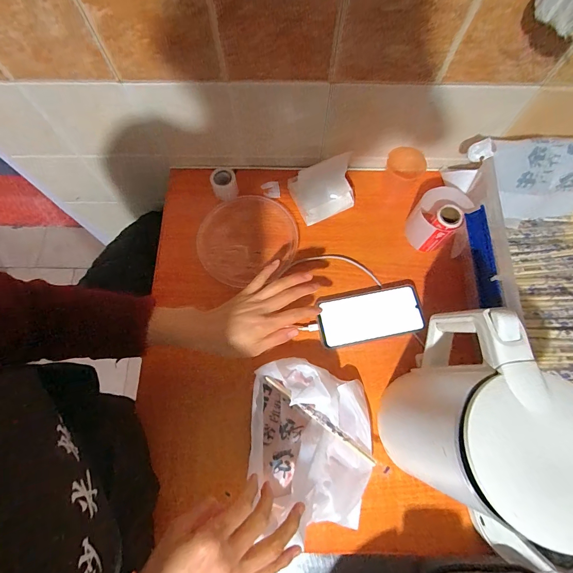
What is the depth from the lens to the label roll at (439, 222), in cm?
54.6
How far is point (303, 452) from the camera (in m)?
0.409
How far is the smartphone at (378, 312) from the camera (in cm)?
52.1
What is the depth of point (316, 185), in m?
0.556
